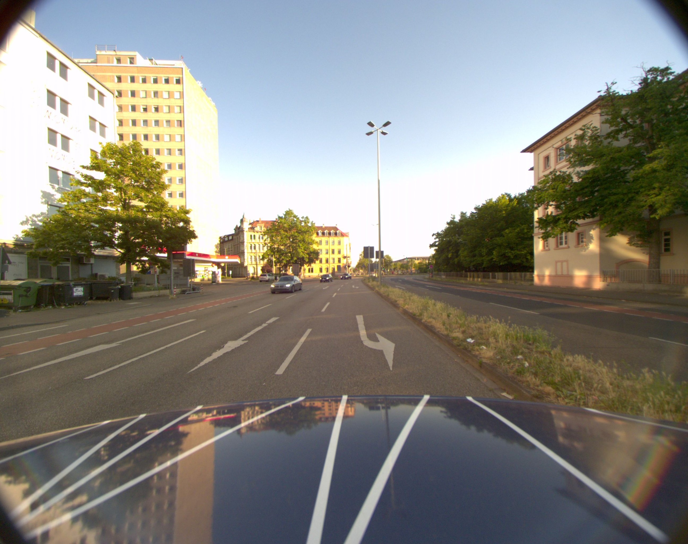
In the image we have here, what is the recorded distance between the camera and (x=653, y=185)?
11.2 metres

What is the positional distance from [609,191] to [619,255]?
4369 millimetres

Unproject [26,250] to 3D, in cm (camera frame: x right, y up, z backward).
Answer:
(-2118, 160, -1606)

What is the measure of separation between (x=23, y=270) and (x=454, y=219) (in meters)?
47.0

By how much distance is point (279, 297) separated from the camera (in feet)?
58.2

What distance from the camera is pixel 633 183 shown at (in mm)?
13254

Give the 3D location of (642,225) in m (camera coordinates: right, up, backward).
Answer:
(18.34, 3.00, -14.90)

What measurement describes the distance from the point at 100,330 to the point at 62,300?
26.4 ft

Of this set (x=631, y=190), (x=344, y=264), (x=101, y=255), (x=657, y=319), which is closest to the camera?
(x=657, y=319)

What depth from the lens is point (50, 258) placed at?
1447 cm

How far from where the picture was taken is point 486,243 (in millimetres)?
29013

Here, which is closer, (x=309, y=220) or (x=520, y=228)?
(x=520, y=228)

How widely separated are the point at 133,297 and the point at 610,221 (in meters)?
30.2

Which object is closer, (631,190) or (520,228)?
(631,190)

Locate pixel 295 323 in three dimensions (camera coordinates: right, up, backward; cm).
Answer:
(-169, -165, -815)

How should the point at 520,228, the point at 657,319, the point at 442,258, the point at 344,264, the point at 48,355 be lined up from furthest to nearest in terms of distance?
the point at 344,264 > the point at 442,258 > the point at 520,228 > the point at 657,319 > the point at 48,355

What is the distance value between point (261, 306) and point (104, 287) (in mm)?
11582

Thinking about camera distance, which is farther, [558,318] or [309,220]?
[309,220]

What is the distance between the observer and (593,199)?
14.8 meters

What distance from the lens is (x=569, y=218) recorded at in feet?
52.9

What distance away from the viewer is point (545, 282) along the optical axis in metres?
21.3

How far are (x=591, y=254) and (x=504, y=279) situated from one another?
10807mm

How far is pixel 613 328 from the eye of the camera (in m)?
6.73
